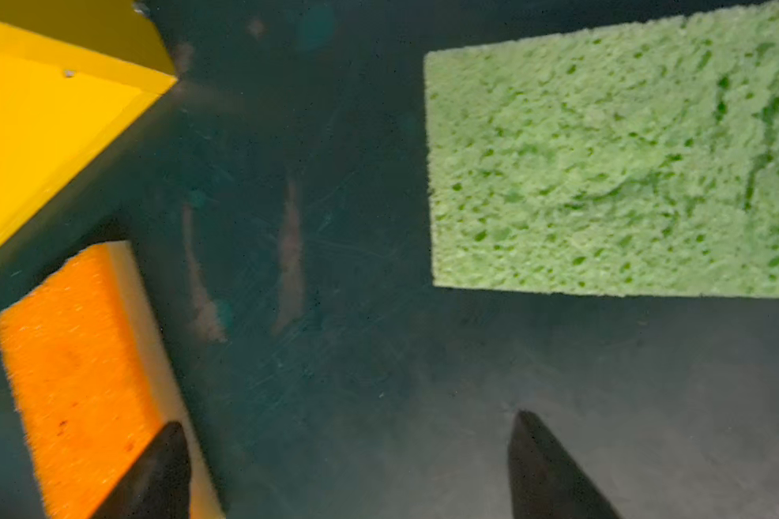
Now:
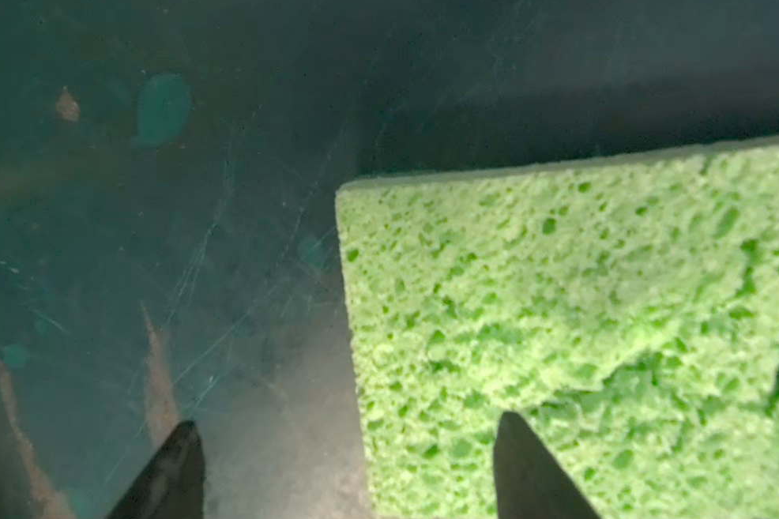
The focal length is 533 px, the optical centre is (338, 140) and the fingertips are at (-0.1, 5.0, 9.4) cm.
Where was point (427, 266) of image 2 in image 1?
[483, 100]
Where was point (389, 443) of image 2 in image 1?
[449, 229]
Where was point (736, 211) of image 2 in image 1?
[710, 53]
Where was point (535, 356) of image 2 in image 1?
[560, 167]
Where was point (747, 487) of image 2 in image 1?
[724, 265]
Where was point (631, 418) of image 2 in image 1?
[631, 210]
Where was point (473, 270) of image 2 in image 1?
[516, 102]
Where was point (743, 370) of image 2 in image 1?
[720, 173]
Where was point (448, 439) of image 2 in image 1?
[493, 226]
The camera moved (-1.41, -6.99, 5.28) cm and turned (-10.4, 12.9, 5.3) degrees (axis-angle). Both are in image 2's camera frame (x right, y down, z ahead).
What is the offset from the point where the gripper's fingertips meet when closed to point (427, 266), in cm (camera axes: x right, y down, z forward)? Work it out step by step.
Same point in image 1: (483, 100)
Lens distortion: small
Corrected for the turn = (483, 100) rotated by (10.4, -12.9, -5.3) degrees = (353, -5)
Shift in y = -5 - 266 = -271 px
Pixels from centre = -5 - 140 = -145 px
Depth = (focal length · move down - pixels from centre · move ahead) / shift = (533 · (-6.99) - (-145) · 5.28) / (-271) = (-3725.67 - (-765.6)) / (-271) = -2960.07 / (-271) = 10.9 cm
Right of the camera ≈ 1.8 cm
Down from the camera ≈ 2.4 cm
Offset = (right, down, depth) - fingertips = (1.8, 2.4, 10.9) - (-0.1, 5.0, 9.4) = (1.9, -2.6, 1.5) cm
Would the fingertips close on that exact spot? no
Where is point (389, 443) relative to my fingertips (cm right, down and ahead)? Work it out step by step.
Same point in image 1: (449, 229)
Lens distortion: small
Corrected for the turn = (449, 229) rotated by (10.4, -12.9, -5.3) degrees = (330, 126)
Shift in y = 126 - 443 = -317 px
Pixels from centre = 126 - 140 = -14 px
Depth = (focal length · move down - pixels from centre · move ahead) / shift = (533 · (-6.99) - (-14) · 5.28) / (-317) = (-3725.67 - (-73.92)) / (-317) = -3651.75 / (-317) = 11.5 cm
Right of the camera ≈ 1.1 cm
Down from the camera ≈ 6.2 cm
Offset = (right, down, depth) - fingertips = (1.1, 6.2, 11.5) - (-0.1, 5.0, 9.4) = (1.2, 1.2, 2.1) cm
Would the fingertips close on that exact spot? no
